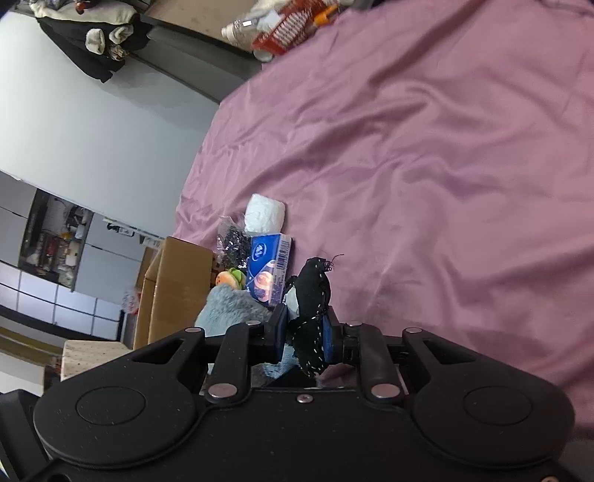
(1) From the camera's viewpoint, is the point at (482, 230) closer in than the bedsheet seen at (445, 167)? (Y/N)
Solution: Y
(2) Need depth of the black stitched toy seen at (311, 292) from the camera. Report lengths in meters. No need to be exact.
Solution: 0.13 meters
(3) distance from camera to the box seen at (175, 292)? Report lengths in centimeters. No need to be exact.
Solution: 31 centimeters
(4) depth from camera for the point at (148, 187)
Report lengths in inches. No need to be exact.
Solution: 54 inches
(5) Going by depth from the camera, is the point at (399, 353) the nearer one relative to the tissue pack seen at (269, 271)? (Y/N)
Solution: Y
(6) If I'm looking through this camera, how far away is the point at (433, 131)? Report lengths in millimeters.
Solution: 194 millimeters
